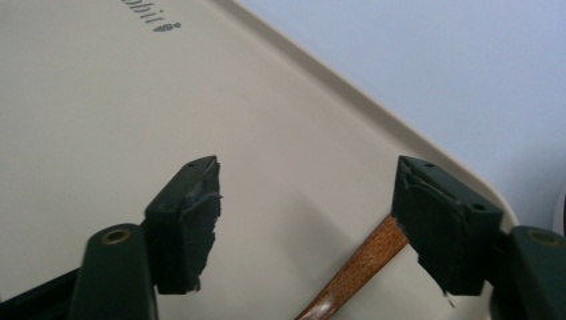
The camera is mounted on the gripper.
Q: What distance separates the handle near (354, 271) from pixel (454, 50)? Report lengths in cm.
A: 18.3 cm
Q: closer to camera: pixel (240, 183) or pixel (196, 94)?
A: Pixel (240, 183)
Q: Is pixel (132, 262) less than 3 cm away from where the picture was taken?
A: No
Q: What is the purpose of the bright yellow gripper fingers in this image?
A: The gripper fingers are black or very dark, not bright yellow.
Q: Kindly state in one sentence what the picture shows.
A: The picture shows a dark two-fingered gripper over a cream-coloured tray holding a slender brown wooden object.
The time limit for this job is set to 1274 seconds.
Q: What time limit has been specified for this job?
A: 1274 seconds
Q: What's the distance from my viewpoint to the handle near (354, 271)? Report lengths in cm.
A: 13.1 cm
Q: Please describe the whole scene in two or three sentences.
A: A cream-coloured tray with a raised rim and rounded corner rests on a pale bluish surface, with partly visible dark lettering near the top left. A brown wooden object, resembling a utensil or its handle, lies on the tray and is partly hidden by the right gripper finger. Two dark gripper fingers extend into the lower part of the view.
